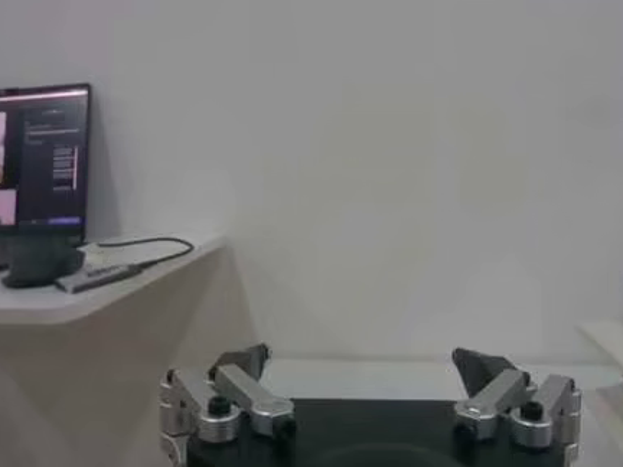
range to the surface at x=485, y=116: 64 cm
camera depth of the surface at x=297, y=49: 70 cm
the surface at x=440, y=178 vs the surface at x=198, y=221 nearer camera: the surface at x=440, y=178
